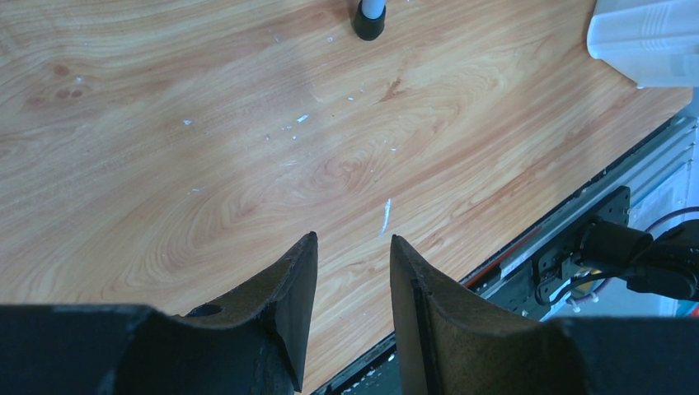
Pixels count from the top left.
From the viewpoint of this photo, the spot at [44, 65] is 166 mm away.
From the camera's viewpoint, the farther of the spot at [377, 349] and the spot at [418, 371] is the spot at [377, 349].
Comparing the spot at [572, 347] with the spot at [467, 120], the object at greater depth is the spot at [467, 120].
Relative to the camera, the spot at [570, 243] sits at a depth of 441 mm.
